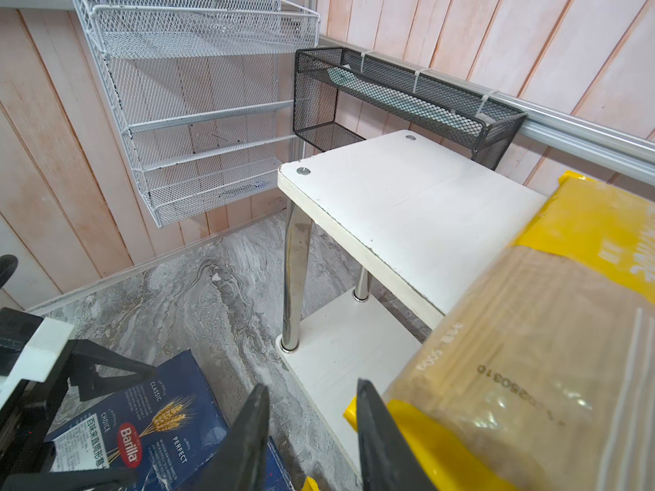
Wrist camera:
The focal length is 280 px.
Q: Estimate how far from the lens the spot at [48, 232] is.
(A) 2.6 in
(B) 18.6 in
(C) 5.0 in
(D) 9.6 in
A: B
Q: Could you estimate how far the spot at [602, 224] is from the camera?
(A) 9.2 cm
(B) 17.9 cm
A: B
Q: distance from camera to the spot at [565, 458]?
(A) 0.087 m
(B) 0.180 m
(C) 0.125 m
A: A
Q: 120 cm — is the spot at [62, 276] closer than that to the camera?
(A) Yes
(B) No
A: A
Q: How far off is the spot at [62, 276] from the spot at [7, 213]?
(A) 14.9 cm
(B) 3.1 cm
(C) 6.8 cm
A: A
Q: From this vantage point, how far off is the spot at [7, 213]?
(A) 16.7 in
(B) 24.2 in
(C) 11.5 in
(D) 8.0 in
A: A
